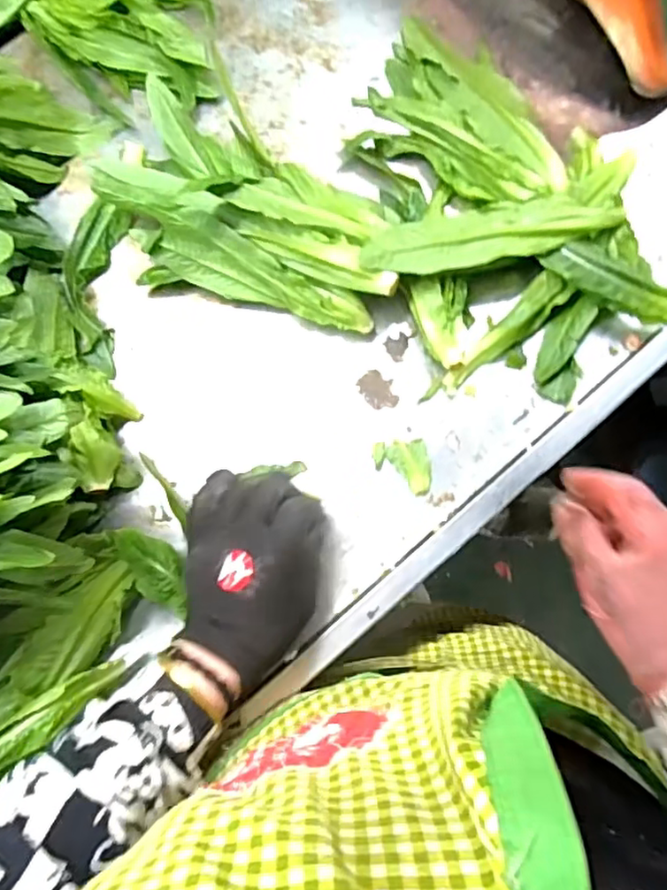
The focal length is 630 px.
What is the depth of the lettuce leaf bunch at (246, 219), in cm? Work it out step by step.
Edges: (94, 164), (371, 332)
Actual span: about 26.2 cm
Span in the image = sqrt((371 - 94)^2 + (332 - 164)^2) = 324 px
Depth = focal length * actual span / span in the image = 630 * 26.2 / 324 = 50.9 cm
